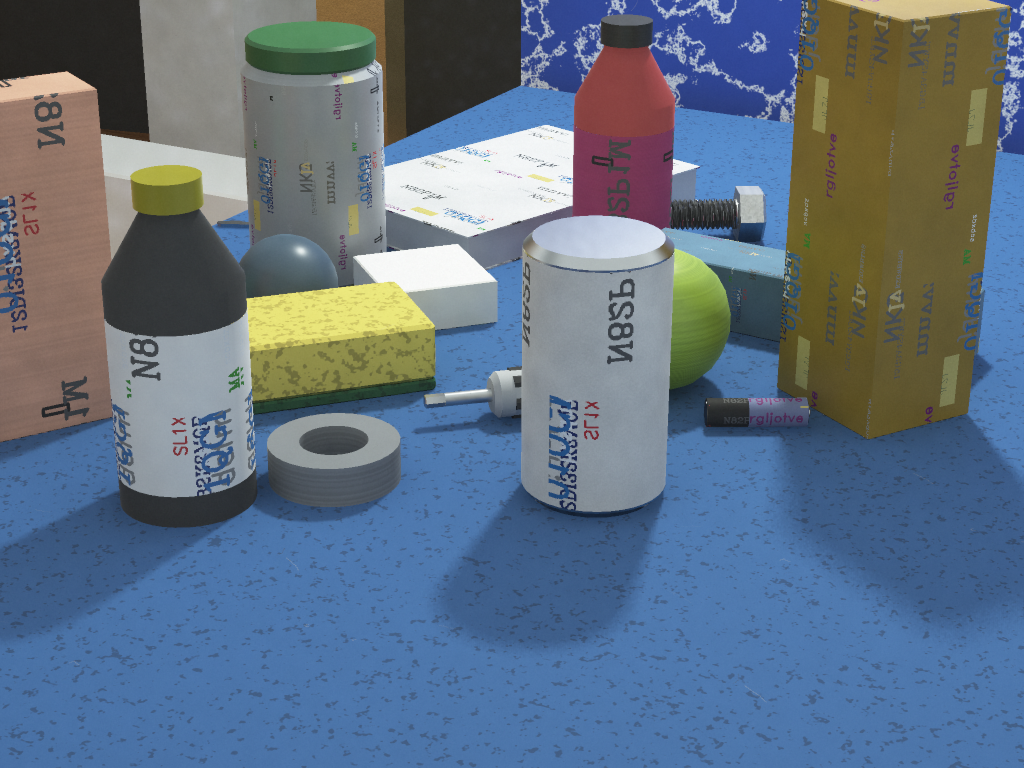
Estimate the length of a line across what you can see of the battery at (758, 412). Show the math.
Physical size ≈ 5.1 cm
Opposite edges: (704, 412), (809, 412)
Apparent size = 809 - 704 = 105 px
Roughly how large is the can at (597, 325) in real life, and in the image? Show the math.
Physical size ≈ 13.3 cm
Opposite edges: (596, 517), (598, 216)
Apparent size = √((598 - 596)² + (517 - 216)²) = 301 px
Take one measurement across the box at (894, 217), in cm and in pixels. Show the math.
Physical size ≈ 9.7 cm
Opposite edges: (788, 211), (988, 223)
Apparent size = √((988 - 788)² + (223 - 211)²) = 200 px
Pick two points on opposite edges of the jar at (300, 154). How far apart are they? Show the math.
Physical size ≈ 7.9 cm
Opposite edges: (245, 156), (383, 153)
Apparent size = √((383 - 245)² + (156 - 153)²) = 138 px
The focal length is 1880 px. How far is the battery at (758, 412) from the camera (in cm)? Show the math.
Distance = focal length × physical size / apparent size = 1880 × 5.1 / 105 = 91.3 cm
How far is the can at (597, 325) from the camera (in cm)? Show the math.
Distance = focal length × physical size / apparent size = 1880 × 13.3 / 301 = 83.1 cm
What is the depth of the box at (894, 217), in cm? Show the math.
Distance = focal length × physical size / apparent size = 1880 × 9.7 / 200 = 91.2 cm
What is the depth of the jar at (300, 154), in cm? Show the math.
Distance = focal length × physical size / apparent size = 1880 × 7.9 / 138 = 107.6 cm
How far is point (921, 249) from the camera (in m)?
0.884
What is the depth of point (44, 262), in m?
0.885
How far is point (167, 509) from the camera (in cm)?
82.1
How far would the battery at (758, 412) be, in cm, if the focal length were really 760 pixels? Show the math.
Distance = focal length × physical size / apparent size = 760 × 5.1 / 105 = 36.9 cm
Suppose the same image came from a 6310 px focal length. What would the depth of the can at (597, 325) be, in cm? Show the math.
Distance = focal length × physical size / apparent size = 6310 × 13.3 / 301 = 278.8 cm
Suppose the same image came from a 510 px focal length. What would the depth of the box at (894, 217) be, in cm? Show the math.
Distance = focal length × physical size / apparent size = 510 × 9.7 / 200 = 24.7 cm
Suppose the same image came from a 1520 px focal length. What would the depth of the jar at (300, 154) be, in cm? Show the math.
Distance = focal length × physical size / apparent size = 1520 × 7.9 / 138 = 87.0 cm
